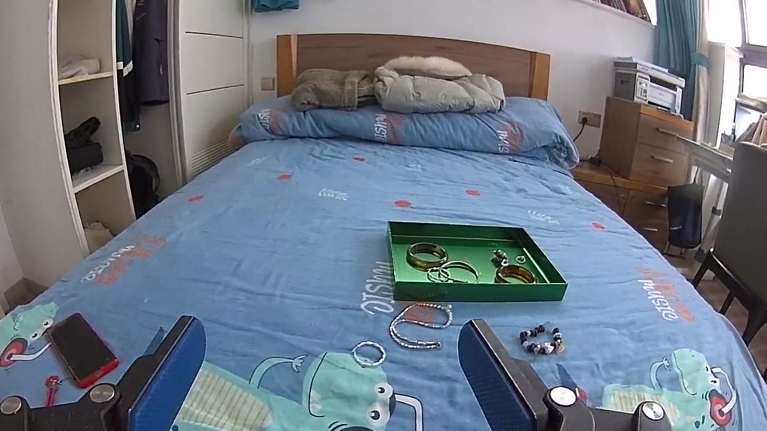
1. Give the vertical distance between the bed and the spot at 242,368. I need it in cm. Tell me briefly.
Its height is 0.0 cm.
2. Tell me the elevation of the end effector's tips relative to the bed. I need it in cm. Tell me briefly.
The tips are 25.6 cm up.
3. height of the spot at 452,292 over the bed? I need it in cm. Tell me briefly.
Its height is 2.0 cm.
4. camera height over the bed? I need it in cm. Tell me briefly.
The camera is at 34.5 cm.
